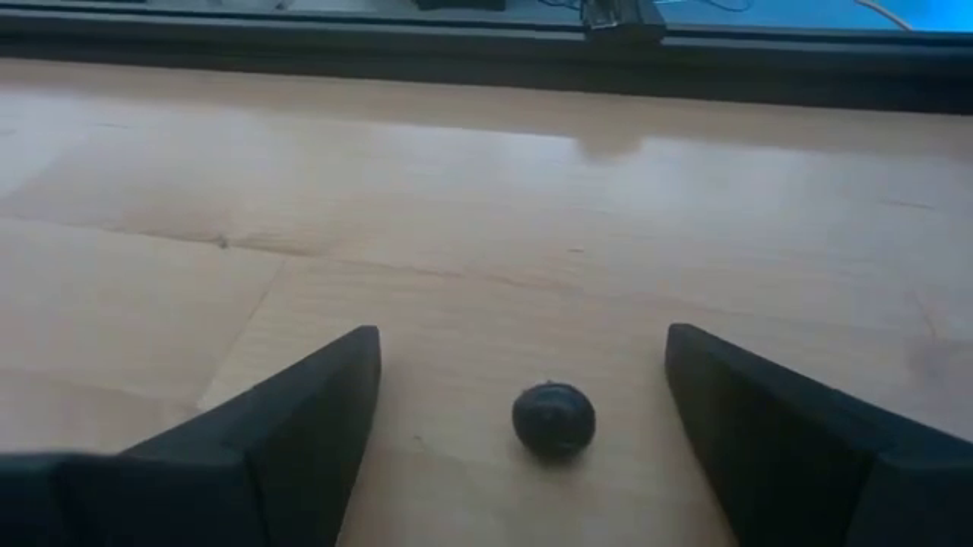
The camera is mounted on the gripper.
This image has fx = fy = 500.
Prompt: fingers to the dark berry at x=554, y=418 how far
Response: 1.9 cm away.

